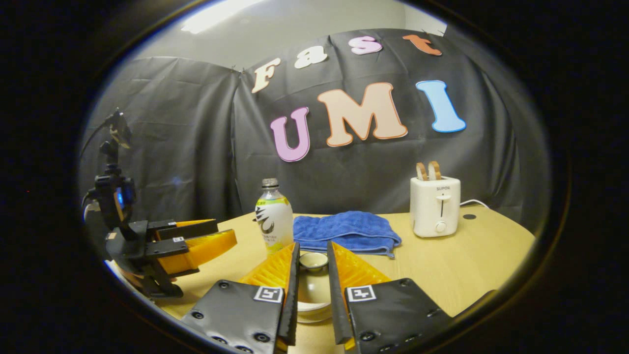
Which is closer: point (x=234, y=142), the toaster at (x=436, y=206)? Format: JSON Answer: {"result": "toaster at (x=436, y=206)"}
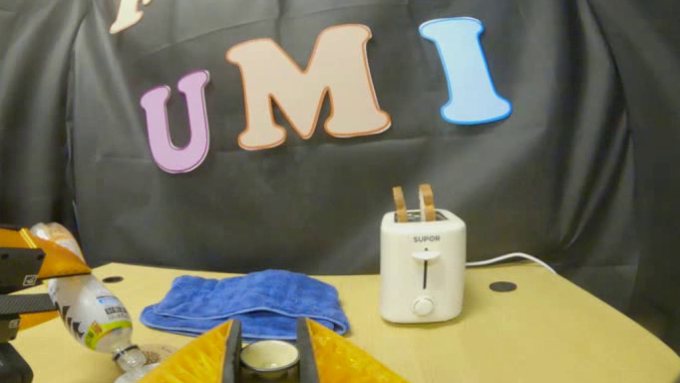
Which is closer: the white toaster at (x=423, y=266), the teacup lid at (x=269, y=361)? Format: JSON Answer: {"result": "teacup lid"}
